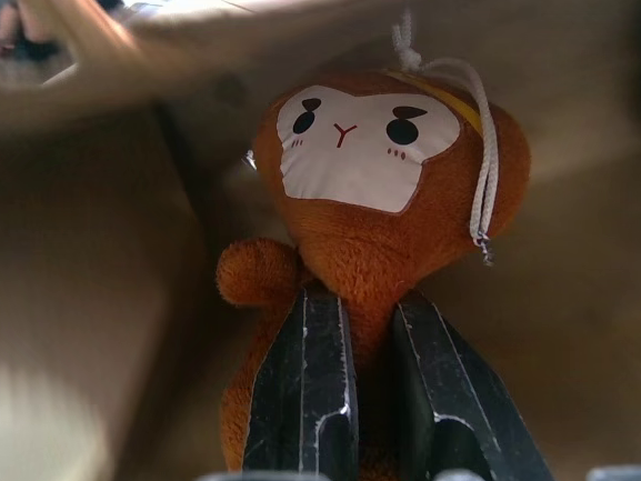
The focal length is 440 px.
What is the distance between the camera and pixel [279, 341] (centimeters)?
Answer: 7.2 cm.
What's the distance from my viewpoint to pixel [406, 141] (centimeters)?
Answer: 10.2 cm.
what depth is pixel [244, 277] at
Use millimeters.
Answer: 101 mm.
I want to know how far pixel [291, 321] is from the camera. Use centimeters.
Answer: 7.6 cm.
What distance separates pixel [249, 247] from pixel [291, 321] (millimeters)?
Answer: 33 mm.
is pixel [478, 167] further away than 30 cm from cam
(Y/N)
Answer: N.
